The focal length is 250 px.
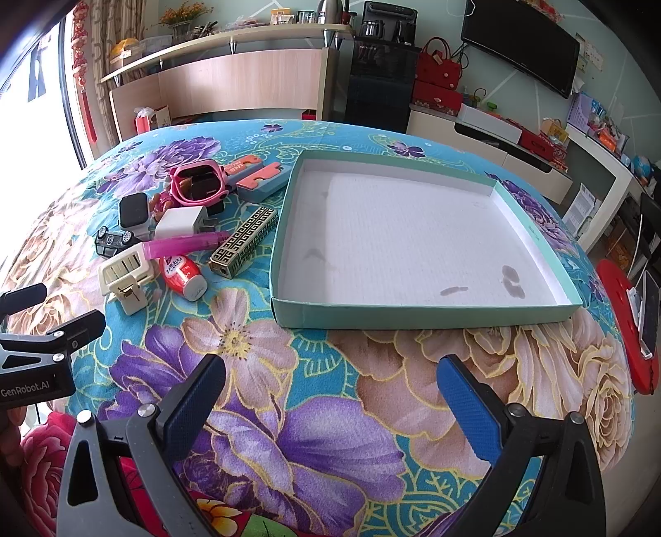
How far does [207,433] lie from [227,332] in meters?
0.070

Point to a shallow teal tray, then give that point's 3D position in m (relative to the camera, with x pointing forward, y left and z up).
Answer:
(413, 318), at (0.160, -0.056, -0.023)

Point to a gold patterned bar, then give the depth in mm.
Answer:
(244, 244), 196 mm

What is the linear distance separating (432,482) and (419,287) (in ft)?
0.480

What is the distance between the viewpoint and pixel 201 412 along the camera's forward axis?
0.077 metres

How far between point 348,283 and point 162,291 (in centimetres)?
15.3

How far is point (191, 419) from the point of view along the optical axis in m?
0.068

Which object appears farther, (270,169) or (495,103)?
(495,103)

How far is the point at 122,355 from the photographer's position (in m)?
0.137

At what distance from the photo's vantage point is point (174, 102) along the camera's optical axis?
1157mm

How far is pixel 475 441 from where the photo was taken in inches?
2.55

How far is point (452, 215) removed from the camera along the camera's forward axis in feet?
0.882

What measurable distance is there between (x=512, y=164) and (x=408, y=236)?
153.7 cm

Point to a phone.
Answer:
[649,317]

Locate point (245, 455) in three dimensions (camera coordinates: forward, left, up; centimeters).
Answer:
(11.3, 4.7, -9.6)

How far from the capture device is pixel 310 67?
40.28 inches

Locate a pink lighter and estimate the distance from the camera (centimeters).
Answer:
[186, 244], 18.4 centimeters

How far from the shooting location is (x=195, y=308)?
170 millimetres

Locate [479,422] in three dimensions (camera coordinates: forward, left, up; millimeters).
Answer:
(65, -51, -47)

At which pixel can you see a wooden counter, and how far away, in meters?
[231, 83], 1.099 meters

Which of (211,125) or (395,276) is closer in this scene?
(395,276)

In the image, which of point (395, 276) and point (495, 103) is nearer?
point (395, 276)
